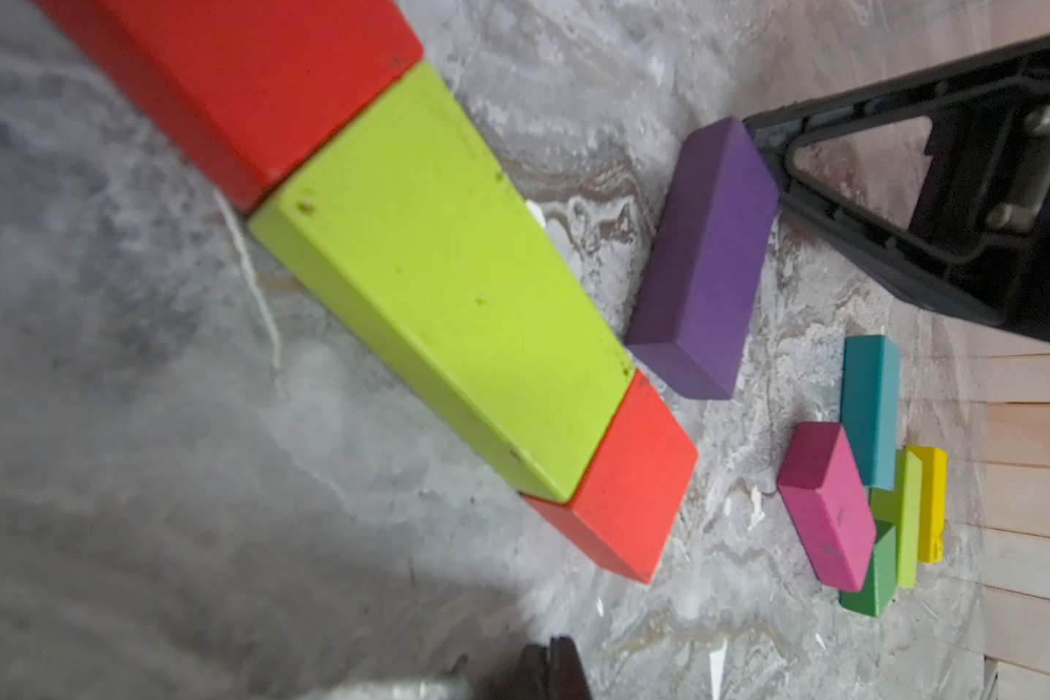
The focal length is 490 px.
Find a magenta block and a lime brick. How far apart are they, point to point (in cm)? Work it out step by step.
Magenta block: pixel (821, 483), depth ≈ 16.0 cm
Lime brick: pixel (398, 224), depth ≈ 6.3 cm
Gap in the image plane ≈ 11.9 cm
Depth gap = 16.0 - 6.3 = 9.7 cm
Distance = sqrt(gap in the image plane^2 + depth gap^2) = sqrt(11.9^2 + 9.7^2) = 15.4 cm
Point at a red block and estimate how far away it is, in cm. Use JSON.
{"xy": [252, 36], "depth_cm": 5.2}
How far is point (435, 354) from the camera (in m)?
0.07
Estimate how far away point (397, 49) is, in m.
0.06
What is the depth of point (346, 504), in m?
0.07
